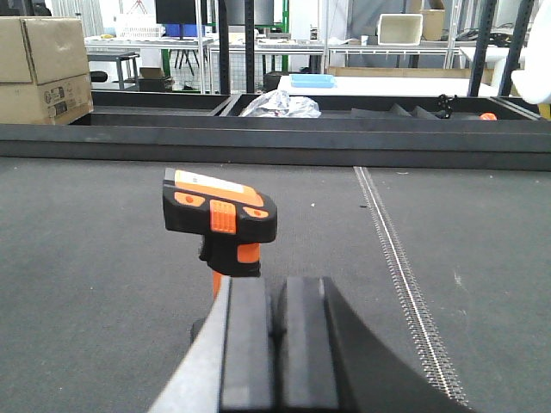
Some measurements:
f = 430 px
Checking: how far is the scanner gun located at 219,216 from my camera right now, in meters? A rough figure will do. 0.35 m
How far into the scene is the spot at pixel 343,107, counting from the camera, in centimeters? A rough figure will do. 197 cm
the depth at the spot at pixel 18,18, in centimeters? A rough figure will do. 91 cm
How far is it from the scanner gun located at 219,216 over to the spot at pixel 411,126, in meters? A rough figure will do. 0.95 m
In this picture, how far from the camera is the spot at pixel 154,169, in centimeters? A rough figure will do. 91 cm
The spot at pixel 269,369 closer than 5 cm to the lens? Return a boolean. false
